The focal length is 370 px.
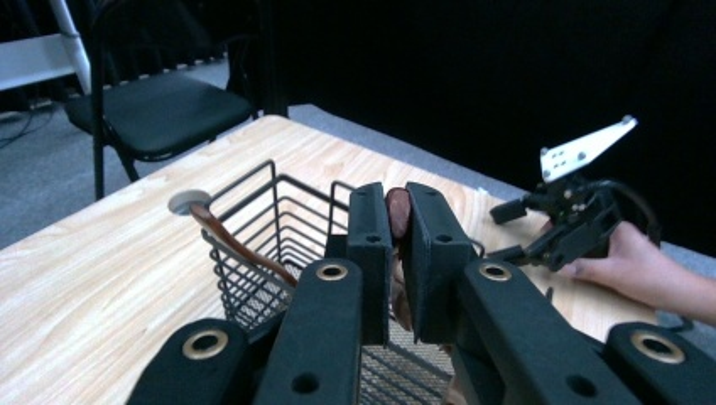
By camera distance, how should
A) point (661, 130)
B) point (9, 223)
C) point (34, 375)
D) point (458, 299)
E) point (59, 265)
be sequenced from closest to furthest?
point (458, 299)
point (34, 375)
point (59, 265)
point (661, 130)
point (9, 223)

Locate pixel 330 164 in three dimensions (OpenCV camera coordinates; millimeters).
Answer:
(-41, -56, 537)

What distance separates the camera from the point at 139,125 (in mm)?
871

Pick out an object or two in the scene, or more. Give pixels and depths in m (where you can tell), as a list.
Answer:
- brown wooden utensil (397, 218): 0.098 m
- black wire basket (271, 181)

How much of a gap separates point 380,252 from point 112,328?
13.12 inches

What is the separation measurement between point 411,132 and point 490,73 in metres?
0.374

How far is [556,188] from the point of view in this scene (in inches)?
14.14

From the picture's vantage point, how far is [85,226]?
0.400 meters

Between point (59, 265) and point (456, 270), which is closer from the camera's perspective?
point (456, 270)

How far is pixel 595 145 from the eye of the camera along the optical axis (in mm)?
347

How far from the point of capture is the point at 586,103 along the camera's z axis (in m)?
1.001

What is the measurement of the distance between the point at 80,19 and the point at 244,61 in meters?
1.149

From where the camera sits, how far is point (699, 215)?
3.226ft

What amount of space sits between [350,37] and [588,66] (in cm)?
77.6

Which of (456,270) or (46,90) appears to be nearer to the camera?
(456,270)

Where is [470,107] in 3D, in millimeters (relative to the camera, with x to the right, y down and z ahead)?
(370, -317, 1208)

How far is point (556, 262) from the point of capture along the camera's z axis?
0.354 metres

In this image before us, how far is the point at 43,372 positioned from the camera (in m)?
0.281
